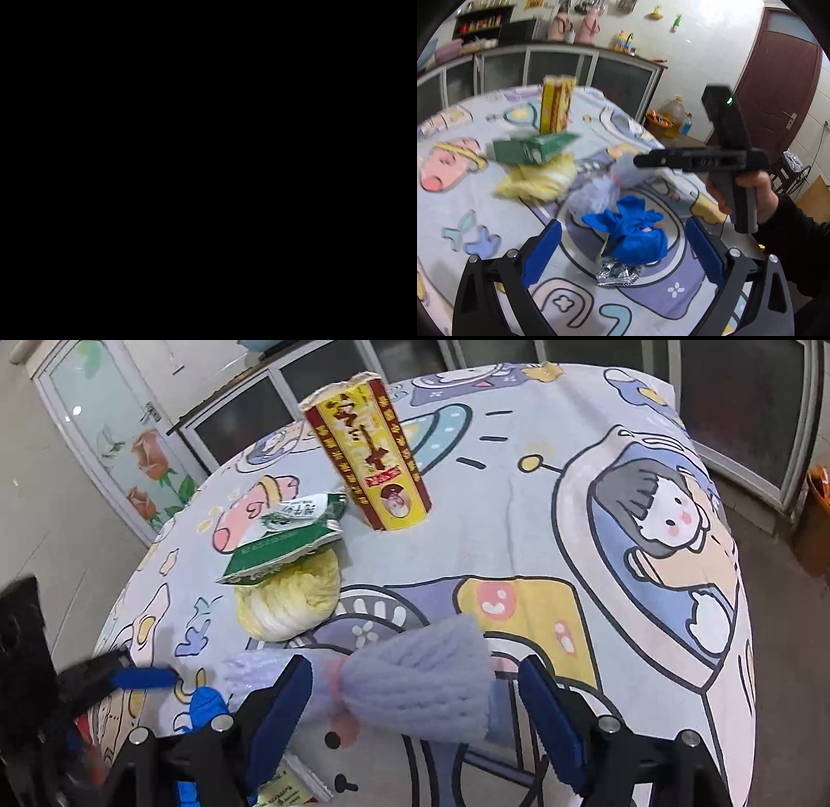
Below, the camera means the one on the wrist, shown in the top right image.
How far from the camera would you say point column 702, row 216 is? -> The camera is 24.4 cm from point column 702, row 216.
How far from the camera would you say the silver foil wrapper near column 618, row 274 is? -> The camera is 13.0 cm from the silver foil wrapper near column 618, row 274.
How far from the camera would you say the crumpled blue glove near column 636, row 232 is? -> The camera is 12.8 cm from the crumpled blue glove near column 636, row 232.
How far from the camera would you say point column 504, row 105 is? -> The camera is 30.9 cm from point column 504, row 105.
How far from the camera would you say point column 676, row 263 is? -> The camera is 17.1 cm from point column 676, row 263.
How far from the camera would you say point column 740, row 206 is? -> The camera is 17.2 cm from point column 740, row 206.
